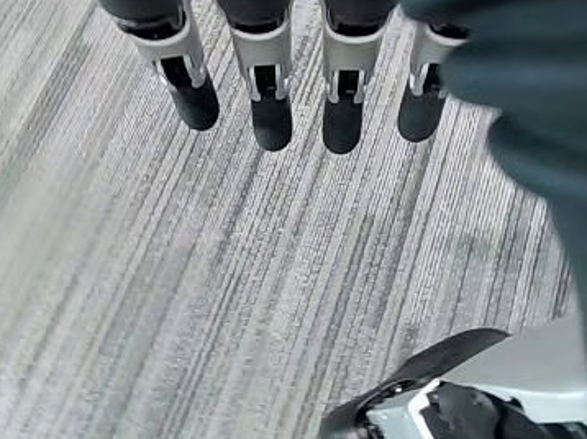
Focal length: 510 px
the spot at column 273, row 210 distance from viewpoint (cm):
47.7
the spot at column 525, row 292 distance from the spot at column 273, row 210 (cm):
23.2
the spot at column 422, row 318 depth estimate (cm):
43.1
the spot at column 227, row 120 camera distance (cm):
51.3
